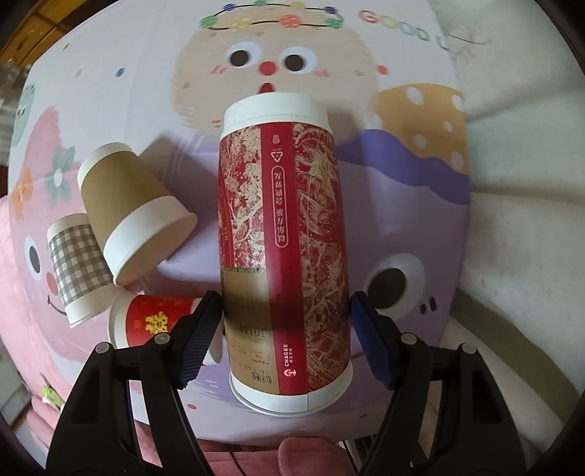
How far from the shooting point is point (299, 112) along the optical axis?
10.7 cm

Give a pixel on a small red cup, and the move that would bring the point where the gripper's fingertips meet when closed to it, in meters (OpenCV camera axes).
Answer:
(157,319), offset (-0.092, 0.024, -0.002)

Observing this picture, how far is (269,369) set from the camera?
0.336 feet

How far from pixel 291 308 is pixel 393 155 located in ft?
0.54

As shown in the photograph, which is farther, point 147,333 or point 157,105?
point 157,105

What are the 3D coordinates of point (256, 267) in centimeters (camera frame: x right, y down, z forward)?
(-1.7, 1.6, 10.7)

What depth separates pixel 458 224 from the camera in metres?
0.21

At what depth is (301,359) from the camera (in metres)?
0.10

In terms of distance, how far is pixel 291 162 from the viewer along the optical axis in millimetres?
107

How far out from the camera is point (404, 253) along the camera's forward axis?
8.13 inches

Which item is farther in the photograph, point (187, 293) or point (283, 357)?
point (187, 293)

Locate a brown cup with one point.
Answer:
(132, 209)

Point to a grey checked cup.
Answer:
(79, 264)

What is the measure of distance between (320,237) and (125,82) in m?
0.25

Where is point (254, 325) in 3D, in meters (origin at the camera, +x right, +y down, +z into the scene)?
(-0.018, 0.046, 0.107)

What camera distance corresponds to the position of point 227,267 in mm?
115

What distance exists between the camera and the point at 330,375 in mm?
105

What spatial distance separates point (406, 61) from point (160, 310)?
1.090ft
